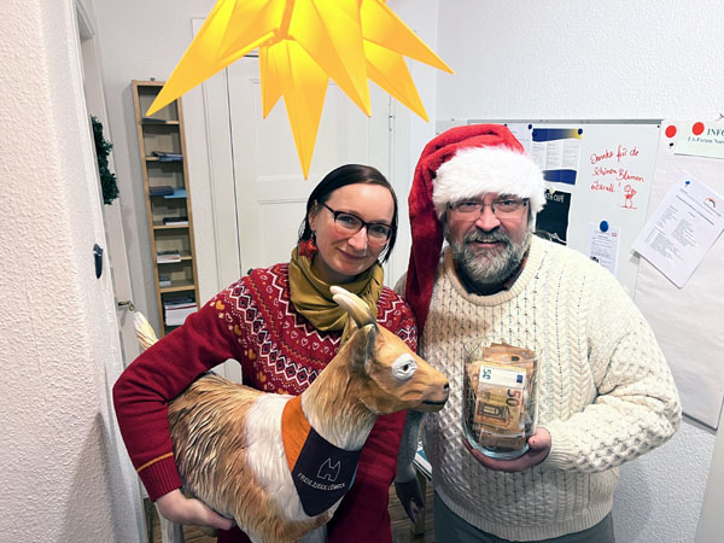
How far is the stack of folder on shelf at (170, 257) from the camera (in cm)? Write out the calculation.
Opposite edges: (156, 258), (181, 256)
Real span ≈ 12.5 cm
Span in pixels = √((181 − 156)² + (258 − 256)²) = 25 px
Focal length ≈ 510 px
Depth = focal length × real span / span in pixels = 510 × 12.5 / 25 = 255.0 cm
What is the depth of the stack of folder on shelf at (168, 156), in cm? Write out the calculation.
Opposite edges: (153, 155), (183, 158)
Real span ≈ 13.9 cm
Span in pixels = √((183 − 153)² + (158 − 155)²) = 30 px
Depth = focal length × real span / span in pixels = 510 × 13.9 / 30 = 236.3 cm
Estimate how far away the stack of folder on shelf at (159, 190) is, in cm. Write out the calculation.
Opposite edges: (148, 191), (174, 190)
Real span ≈ 12.2 cm
Span in pixels = √((174 − 148)² + (191 − 190)²) = 26 px
Depth = focal length × real span / span in pixels = 510 × 12.2 / 26 = 239.3 cm
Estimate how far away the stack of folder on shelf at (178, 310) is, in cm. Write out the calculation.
Opposite edges: (162, 308), (197, 308)
Real span ≈ 17.6 cm
Span in pixels = 197 − 162 = 35 px
Depth = focal length × real span / span in pixels = 510 × 17.6 / 35 = 256.5 cm
